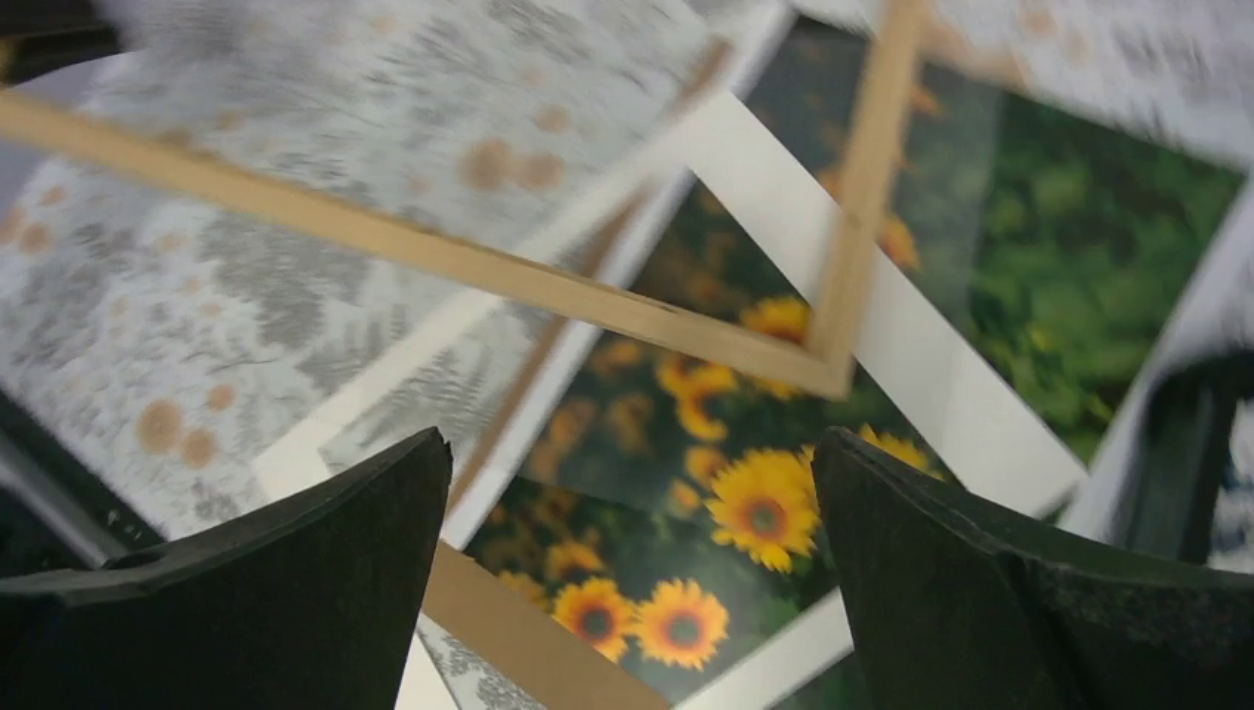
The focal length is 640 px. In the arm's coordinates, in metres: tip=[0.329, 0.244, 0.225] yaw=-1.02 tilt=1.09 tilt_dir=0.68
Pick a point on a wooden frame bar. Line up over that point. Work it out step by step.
Wooden frame bar: pixel (40, 124)
Spot straight below the gripper: (729, 469)
Offset right in the image ≈ -0.282 m
Offset up in the image ≈ 0.150 m
Image right, in the arm's axes = (cos(yaw), sin(yaw)) = (cos(-1.02), sin(-1.02)) = (0.523, -0.852)
Image up, in the arm's axes = (-sin(yaw), cos(yaw)) = (0.852, 0.523)
Move = offset right · image right + offset up · image up = -0.282 · (0.523, -0.852) + 0.150 · (0.852, 0.523) = (-0.020, 0.319) m
Target = tip + move = (0.329, 0.244) + (-0.020, 0.319) = (0.309, 0.563) m
Length of the move = √((-0.020)² + 0.319²) = 0.320 m
Lined up already (within 0.02 m)? 0.320 ≥ 0.02, so no
